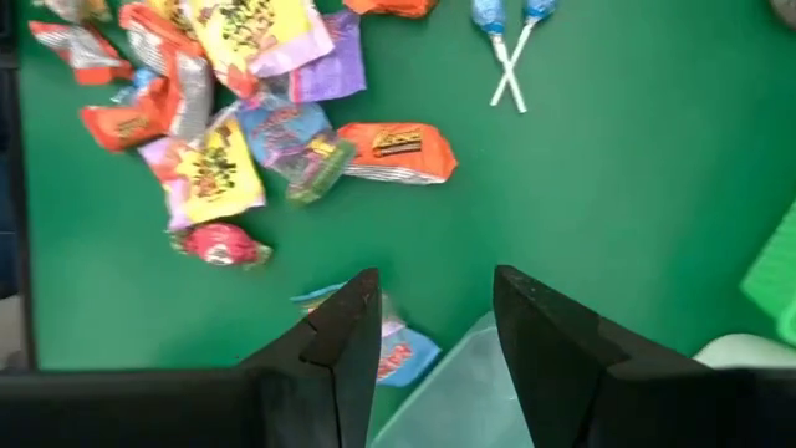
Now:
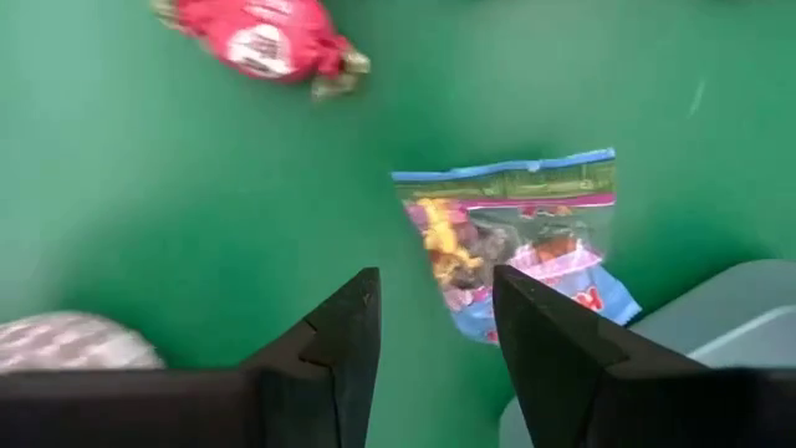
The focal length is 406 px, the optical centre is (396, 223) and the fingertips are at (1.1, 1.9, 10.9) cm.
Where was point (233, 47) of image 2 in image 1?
[207, 256]
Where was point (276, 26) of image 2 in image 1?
[222, 243]
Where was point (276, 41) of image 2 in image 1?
[224, 250]
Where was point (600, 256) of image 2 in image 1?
[404, 322]
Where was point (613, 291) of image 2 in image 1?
[418, 343]
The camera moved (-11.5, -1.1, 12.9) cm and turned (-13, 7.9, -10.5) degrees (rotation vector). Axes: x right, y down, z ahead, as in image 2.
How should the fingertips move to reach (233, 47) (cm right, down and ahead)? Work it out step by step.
In image 1: (207, 256)
Lens distortion: small
Without the rotation = (207, 256) rotated by (13, -7.9, 10.5) degrees = (135, 118)
Parallax in x = 135 - 233 = -98 px
Pixels from centre = 135 - 396 = -261 px
Depth = (focal length * move right - pixels from centre * move ahead) / parallax = (406 * (-11.5) - (-261) * 12.9) / (-98) = (-4669 - (-3366.9)) / (-98) = -1302.1 / (-98) = 13.3 cm
Right of the camera = (x - centre x) * depth / focal length = (233 - 396) * 13.3 / 406 = -5.3 cm
Down from the camera = (y - centre y) * depth / focal length = (47 - 223) * 13.3 / 406 = -5.8 cm
Offset = (right, down, depth) - fingertips = (-5.3, -5.8, 13.3) - (1.1, 1.9, 10.9) = (-6.4, -7.7, 2.4) cm
Between the fingers? no
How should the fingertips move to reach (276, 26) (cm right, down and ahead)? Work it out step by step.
In image 1: (222, 243)
Lens distortion: small
Without the rotation = (222, 243) rotated by (13, -7.9, 10.5) degrees = (154, 107)
Parallax in x = 154 - 276 = -122 px
Pixels from centre = 154 - 396 = -242 px
Depth = (focal length * move right - pixels from centre * move ahead) / parallax = (406 * (-11.5) - (-242) * 12.9) / (-122) = (-4669 - (-3121.8)) / (-122) = -1547.2 / (-122) = 12.7 cm
Right of the camera = (x - centre x) * depth / focal length = (276 - 396) * 12.7 / 406 = -3.8 cm
Down from the camera = (y - centre y) * depth / focal length = (26 - 223) * 12.7 / 406 = -6.2 cm
Offset = (right, down, depth) - fingertips = (-3.8, -6.2, 12.7) - (1.1, 1.9, 10.9) = (-4.9, -8.1, 1.8) cm
Between the fingers? no
